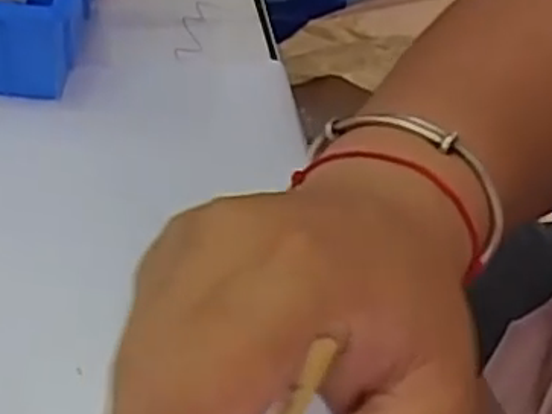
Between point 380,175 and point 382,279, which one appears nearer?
point 382,279

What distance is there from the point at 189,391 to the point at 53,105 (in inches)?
10.28

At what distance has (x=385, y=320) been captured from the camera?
18.0 centimetres

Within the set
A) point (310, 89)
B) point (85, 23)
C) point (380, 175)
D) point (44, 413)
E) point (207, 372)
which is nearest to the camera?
point (207, 372)

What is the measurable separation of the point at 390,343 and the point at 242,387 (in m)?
0.036

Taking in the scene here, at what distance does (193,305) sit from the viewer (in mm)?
175

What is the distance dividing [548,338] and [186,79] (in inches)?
8.35

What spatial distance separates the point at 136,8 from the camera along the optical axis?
44.9 cm

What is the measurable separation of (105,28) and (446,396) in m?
0.308

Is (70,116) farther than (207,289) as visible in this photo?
Yes

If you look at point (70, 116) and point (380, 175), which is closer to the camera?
point (380, 175)

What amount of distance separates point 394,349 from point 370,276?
0.017 metres

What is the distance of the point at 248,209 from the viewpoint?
0.192 m

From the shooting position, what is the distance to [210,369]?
16.2cm

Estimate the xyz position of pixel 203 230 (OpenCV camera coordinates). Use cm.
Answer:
(-1.6, 0.5, 19.0)

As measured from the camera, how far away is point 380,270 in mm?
181

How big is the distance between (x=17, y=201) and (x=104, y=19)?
12.2 centimetres

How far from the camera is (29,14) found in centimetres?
35.1

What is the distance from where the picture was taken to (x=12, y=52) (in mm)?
367

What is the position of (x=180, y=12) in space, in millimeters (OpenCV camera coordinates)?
(-50, -102, 450)

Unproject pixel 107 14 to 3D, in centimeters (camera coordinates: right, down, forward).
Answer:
(-8.8, -10.0, 44.3)

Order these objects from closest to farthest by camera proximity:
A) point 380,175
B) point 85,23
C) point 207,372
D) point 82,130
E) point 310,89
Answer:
point 207,372, point 380,175, point 82,130, point 85,23, point 310,89

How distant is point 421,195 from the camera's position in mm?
238
